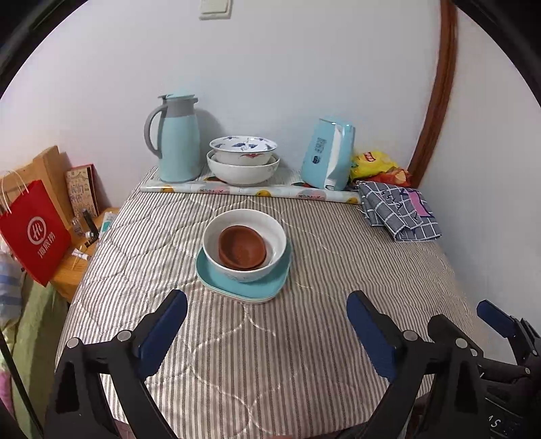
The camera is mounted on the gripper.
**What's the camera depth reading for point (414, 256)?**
42.8 centimetres

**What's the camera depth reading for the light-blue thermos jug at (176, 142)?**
44.9 centimetres

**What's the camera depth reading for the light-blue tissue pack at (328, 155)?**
50.2 centimetres

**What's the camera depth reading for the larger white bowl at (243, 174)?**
47.2 centimetres

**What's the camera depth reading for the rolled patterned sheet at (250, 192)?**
50.3 centimetres

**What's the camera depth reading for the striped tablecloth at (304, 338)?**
27.1 centimetres

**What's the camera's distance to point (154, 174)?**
54.8 centimetres

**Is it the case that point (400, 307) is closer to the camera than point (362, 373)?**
no

